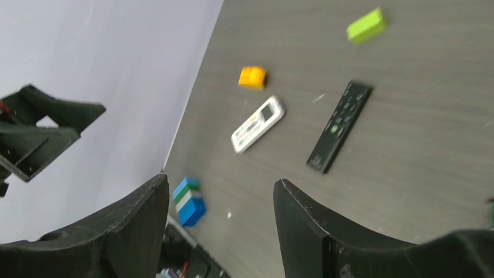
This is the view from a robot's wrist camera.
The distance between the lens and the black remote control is 45.6 cm.
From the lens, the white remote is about 57.9 cm away.
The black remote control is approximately 3.7 cm in width.
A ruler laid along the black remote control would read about 15.0 cm.
